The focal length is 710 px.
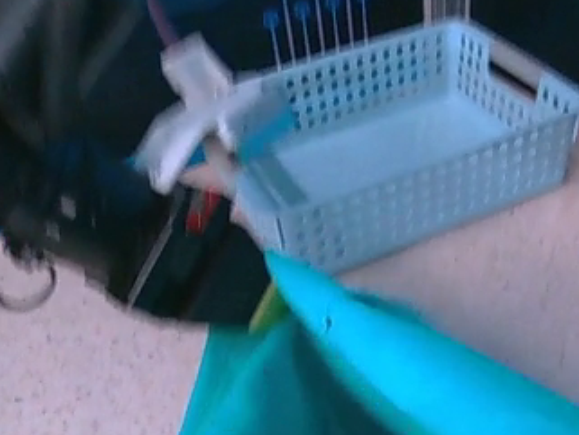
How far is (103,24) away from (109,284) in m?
0.11

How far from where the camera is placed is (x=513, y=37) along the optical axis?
2.509ft

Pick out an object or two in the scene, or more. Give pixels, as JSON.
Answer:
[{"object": "shirt", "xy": [368, 416]}]

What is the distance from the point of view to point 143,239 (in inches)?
12.59

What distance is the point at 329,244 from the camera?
54.7cm

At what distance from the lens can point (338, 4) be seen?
795 millimetres

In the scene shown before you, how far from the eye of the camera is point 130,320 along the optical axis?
22.21 inches

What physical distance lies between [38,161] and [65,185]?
0.01 meters

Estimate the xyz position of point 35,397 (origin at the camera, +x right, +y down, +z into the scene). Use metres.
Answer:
(-0.183, 0.131, 0.514)

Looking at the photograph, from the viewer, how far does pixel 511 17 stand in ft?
2.49

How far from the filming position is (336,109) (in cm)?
72.7

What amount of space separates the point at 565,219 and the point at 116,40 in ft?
1.43

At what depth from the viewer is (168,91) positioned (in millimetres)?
761

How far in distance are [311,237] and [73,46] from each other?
29.5 centimetres

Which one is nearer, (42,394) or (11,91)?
(11,91)

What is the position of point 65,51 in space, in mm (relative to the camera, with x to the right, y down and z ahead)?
(-78, -58, 264)

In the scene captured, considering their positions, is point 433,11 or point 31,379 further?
point 433,11

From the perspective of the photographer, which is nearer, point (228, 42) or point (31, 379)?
point (31, 379)
